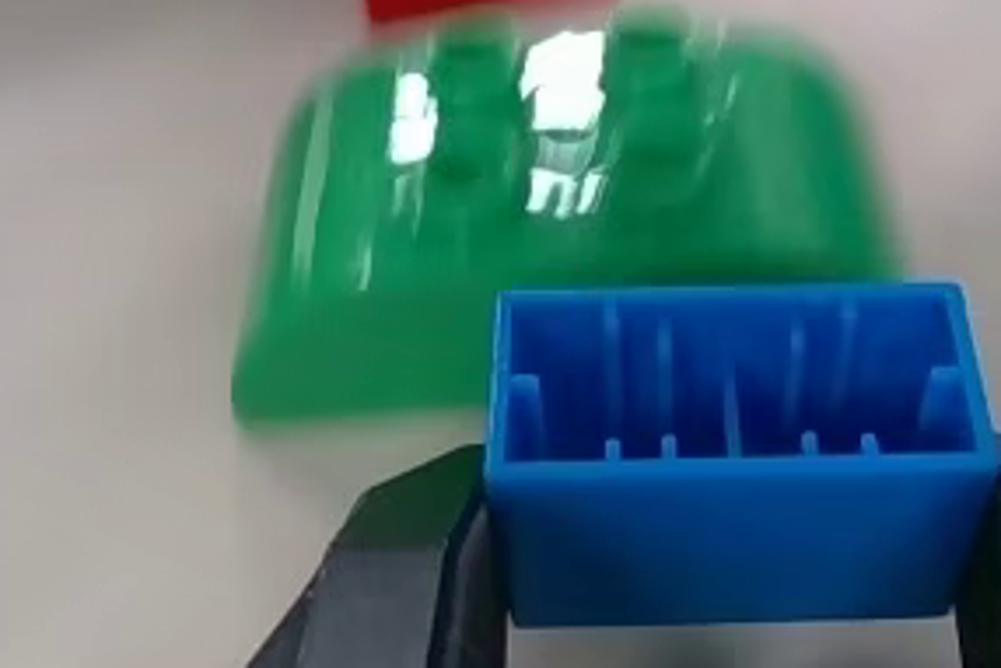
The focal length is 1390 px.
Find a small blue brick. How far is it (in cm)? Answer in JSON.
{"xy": [838, 505], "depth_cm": 8.7}
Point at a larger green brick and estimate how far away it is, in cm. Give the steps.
Location: (481, 162)
Opposite edges: (254, 283), (847, 94)
Size in the image = √((847 − 254)² + (283 − 94)²) = 622 px
Real size ≈ 5.8 cm
Depth = focal length × real size / size in the image = 1390 × 5.8 / 622 = 13.0 cm
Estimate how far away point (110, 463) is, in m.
0.123
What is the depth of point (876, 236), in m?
0.122
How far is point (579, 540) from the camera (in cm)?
8.9
